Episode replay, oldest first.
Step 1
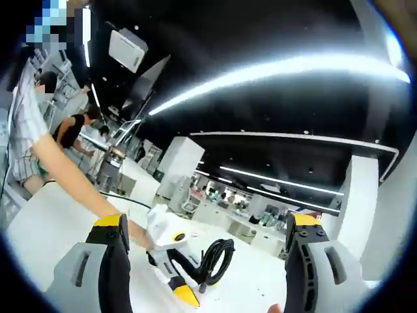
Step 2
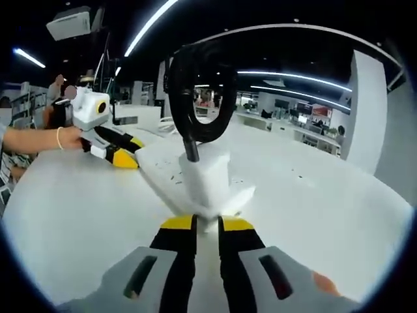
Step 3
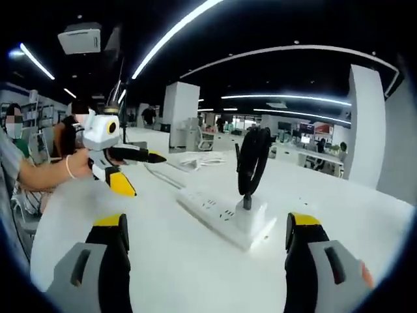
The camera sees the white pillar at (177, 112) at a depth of 13.9ft.
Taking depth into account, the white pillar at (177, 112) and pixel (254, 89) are 8.9ft apart.
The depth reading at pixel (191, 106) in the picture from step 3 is 14.7ft.
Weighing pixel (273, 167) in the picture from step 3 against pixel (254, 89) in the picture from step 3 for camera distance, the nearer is pixel (273, 167) in the picture from step 3.
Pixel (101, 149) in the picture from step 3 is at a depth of 0.7ft.
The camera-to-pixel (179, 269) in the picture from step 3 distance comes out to 0.4ft.
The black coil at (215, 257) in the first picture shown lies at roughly 0.5ft from the camera.
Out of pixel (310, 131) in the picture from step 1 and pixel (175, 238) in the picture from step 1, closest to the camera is pixel (175, 238) in the picture from step 1.
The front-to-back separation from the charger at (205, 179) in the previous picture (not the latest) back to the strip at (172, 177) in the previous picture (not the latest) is 0.2ft.
